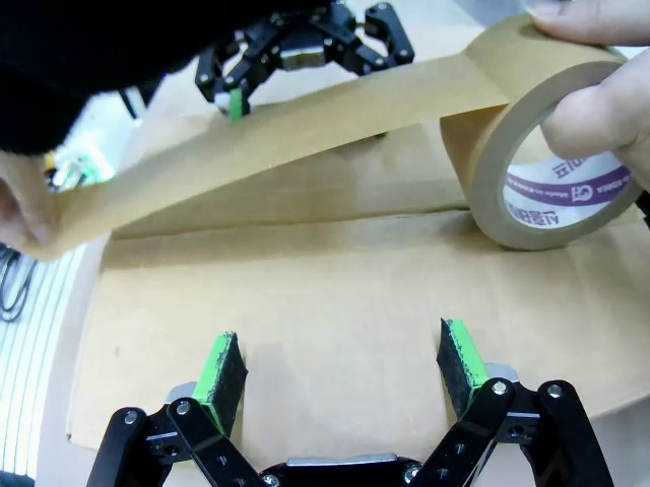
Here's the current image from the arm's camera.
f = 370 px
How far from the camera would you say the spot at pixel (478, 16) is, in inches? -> 103.9
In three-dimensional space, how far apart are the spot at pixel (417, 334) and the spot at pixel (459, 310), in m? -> 0.022
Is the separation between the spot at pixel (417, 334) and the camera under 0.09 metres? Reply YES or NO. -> NO.
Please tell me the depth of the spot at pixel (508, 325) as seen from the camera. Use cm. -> 14.3
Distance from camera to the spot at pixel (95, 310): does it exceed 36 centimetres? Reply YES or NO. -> NO.
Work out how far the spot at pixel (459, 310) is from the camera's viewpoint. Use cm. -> 15.5
